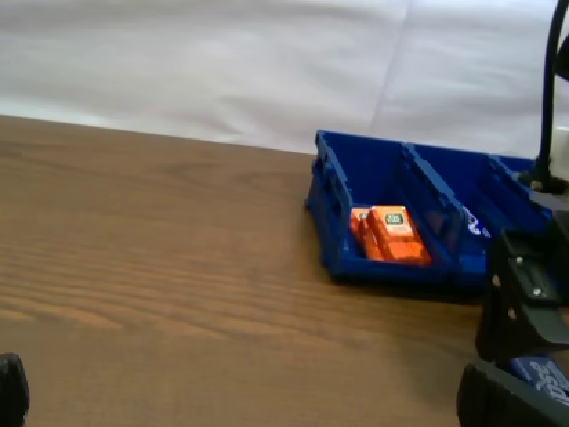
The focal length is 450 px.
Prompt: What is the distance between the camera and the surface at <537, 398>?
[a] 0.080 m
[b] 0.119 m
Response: [a] 0.080 m

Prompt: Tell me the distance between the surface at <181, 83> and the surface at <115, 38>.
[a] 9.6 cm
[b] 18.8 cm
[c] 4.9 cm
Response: [a] 9.6 cm

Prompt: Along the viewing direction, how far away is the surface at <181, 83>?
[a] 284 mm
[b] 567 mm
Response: [b] 567 mm

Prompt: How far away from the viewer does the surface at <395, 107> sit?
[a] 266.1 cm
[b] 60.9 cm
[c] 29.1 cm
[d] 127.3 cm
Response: [b] 60.9 cm

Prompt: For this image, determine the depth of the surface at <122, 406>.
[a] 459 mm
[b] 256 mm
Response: [b] 256 mm

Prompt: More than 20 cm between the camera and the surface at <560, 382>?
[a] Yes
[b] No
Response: [a] Yes

